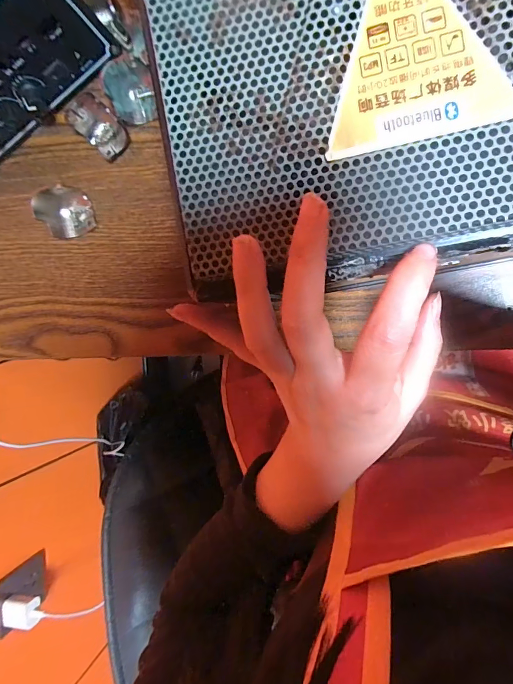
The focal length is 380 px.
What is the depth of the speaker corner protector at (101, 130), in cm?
25.0
